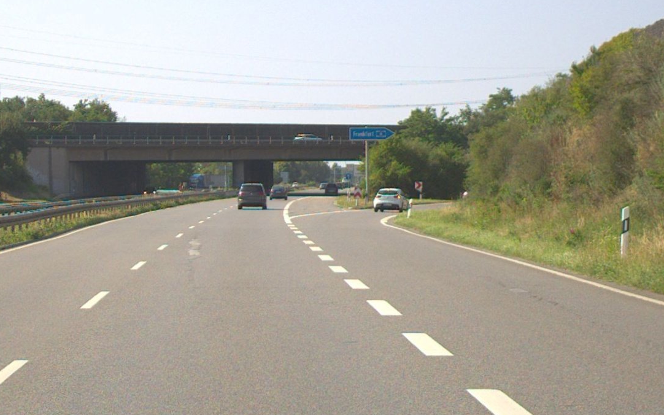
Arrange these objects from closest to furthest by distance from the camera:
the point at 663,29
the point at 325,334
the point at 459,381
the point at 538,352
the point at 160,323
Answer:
the point at 459,381, the point at 538,352, the point at 325,334, the point at 160,323, the point at 663,29

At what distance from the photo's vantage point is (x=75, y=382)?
15955 millimetres

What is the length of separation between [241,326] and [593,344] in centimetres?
420

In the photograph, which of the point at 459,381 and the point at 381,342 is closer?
the point at 459,381

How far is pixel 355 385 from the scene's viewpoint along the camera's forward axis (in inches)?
629

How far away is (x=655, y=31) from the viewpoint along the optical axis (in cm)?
7238

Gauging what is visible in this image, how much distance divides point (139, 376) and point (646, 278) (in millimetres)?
17885

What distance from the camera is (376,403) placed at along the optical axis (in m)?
14.7

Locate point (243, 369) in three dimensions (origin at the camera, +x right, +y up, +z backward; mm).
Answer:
(-732, -1331, -17348)

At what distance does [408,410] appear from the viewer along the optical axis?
46.5 feet

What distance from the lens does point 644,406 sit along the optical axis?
14814 millimetres

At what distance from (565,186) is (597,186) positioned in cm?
920

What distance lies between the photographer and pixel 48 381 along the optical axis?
627 inches

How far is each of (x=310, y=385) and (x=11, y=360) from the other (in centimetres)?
317

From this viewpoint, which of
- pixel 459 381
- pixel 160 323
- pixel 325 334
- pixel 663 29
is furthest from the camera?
pixel 663 29

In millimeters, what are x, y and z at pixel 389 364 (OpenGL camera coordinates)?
(491, -1330, -17945)

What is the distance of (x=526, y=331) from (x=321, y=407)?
26.5ft

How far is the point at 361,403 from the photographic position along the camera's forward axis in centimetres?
1469

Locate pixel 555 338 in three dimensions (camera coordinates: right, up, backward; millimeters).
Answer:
(2222, -1297, -21066)

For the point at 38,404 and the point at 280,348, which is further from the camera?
the point at 280,348

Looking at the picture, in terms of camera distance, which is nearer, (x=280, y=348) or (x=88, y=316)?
(x=280, y=348)

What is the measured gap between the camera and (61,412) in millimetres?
13800

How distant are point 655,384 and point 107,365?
4502mm
